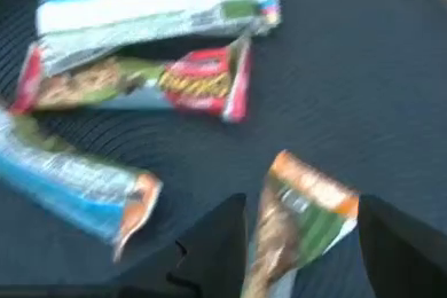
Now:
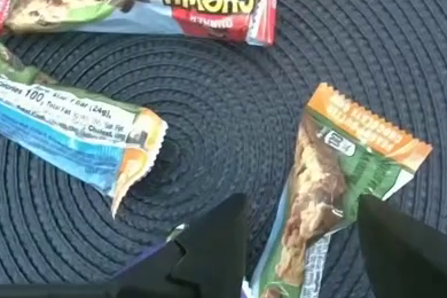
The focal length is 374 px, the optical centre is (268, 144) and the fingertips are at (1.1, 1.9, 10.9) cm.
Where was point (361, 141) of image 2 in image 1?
[312, 198]
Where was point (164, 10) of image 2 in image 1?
[158, 94]
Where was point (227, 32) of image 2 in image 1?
[206, 110]
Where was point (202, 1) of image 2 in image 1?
[187, 87]
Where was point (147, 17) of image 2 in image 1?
[144, 99]
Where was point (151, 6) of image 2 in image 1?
[148, 90]
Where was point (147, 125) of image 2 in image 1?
[145, 184]
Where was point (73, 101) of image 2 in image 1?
[88, 166]
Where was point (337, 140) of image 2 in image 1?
[294, 197]
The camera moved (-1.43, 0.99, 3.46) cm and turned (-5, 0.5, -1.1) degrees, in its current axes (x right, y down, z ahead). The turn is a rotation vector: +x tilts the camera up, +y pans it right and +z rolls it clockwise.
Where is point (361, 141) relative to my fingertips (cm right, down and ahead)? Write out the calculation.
Same point in image 1: (312, 198)
Lens distortion: small
Without the rotation = (312, 198) rotated by (5, -0.5, 1.1) degrees = (308, 166)
Parallax in x = 308 - 361 = -53 px
Pixels from centre = 308 - 268 = 40 px
Depth = (focal length · move right - pixels from centre · move ahead) / parallax = (374 · (-1.43) - 40 · 3.46) / (-53) = (-534.82 - 138.4) / (-53) = -673.22 / (-53) = 12.7 cm
Right of the camera = (x - centre x) · depth / focal length = (361 - 268) · 12.7 / 374 = 3.2 cm
Down from the camera = (y - centre y) · depth / focal length = (141 - 144) · 12.7 / 374 = -0.1 cm
Offset = (right, down, depth) - fingertips = (3.2, -0.1, 12.7) - (1.1, 1.9, 10.9) = (2.1, -2.0, 1.8) cm
Would the fingertips close on that exact spot? no
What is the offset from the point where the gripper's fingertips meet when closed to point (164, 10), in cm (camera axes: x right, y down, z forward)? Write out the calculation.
Same point in image 1: (158, 94)
Lens distortion: small
Without the rotation = (158, 94) rotated by (5, -0.5, 1.1) degrees = (154, 58)
Parallax in y = 58 - 10 = 48 px
Pixels from centre = 58 - 144 = -86 px
Depth = (focal length · move down - pixels from centre · move ahead) / parallax = (374 · 0.99 - (-86) · 3.46) / 48 = (370.26 - (-297.56)) / 48 = 667.82 / 48 = 13.9 cm
Right of the camera = (x - centre x) · depth / focal length = (164 - 268) · 13.9 / 374 = -3.9 cm
Down from the camera = (y - centre y) · depth / focal length = (10 - 144) · 13.9 / 374 = -5.0 cm
Offset = (right, down, depth) - fingertips = (-3.9, -5.0, 13.9) - (1.1, 1.9, 10.9) = (-5.0, -6.9, 3.0) cm
Would the fingertips close on that exact spot? no
